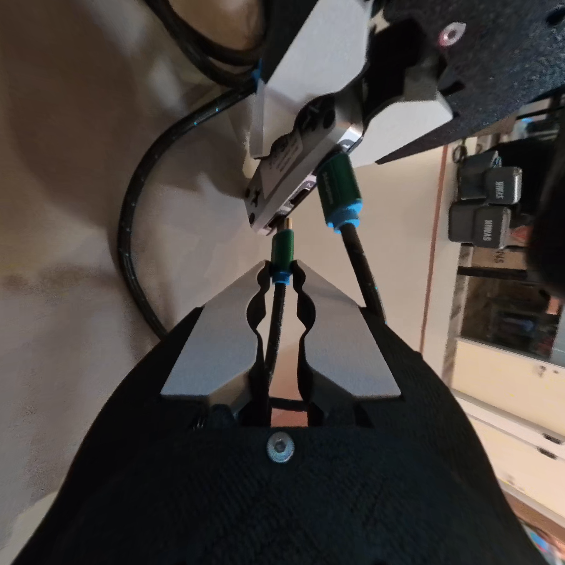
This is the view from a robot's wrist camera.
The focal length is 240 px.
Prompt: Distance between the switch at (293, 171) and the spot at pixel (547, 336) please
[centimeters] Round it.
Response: 429

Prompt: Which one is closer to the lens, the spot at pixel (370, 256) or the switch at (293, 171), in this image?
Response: switch at (293, 171)

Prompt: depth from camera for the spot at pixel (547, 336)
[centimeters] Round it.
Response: 288

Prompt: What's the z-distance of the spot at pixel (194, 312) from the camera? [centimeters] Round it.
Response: 9

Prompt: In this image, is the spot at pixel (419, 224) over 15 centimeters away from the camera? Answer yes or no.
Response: yes

